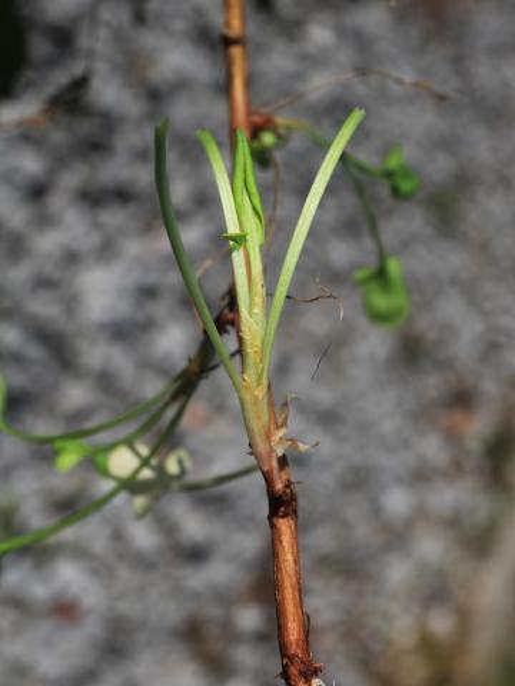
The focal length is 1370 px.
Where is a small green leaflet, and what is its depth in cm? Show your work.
Location: (246, 185)
Edge pixels: (236, 130), (259, 245)
Apparent size = √((259 - 236)² + (245 - 130)²) = 117 px
Actual size ≈ 1.2 cm
Depth = focal length × actual size / apparent size = 1370 × 1.2 / 117 = 14.1 cm
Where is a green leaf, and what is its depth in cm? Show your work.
Location: (303, 229)
Edge pixels: (263, 375), (355, 109)
Apparent size = √((355 - 263)² + (375 - 109)²) = 281 px
Actual size ≈ 2.9 cm
Depth = focal length × actual size / apparent size = 1370 × 2.9 / 281 = 14.1 cm
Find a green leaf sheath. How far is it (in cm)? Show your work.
Location: (183, 255)
Edge pixels: (158, 126), (238, 389)
Apparent size = √((238 - 158)² + (389 - 126)²) = 275 px
Actual size ≈ 2.7 cm
Depth = focal length × actual size / apparent size = 1370 × 2.7 / 275 = 13.5 cm
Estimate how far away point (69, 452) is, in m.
0.18
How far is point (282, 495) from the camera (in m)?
0.13
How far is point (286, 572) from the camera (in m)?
0.13
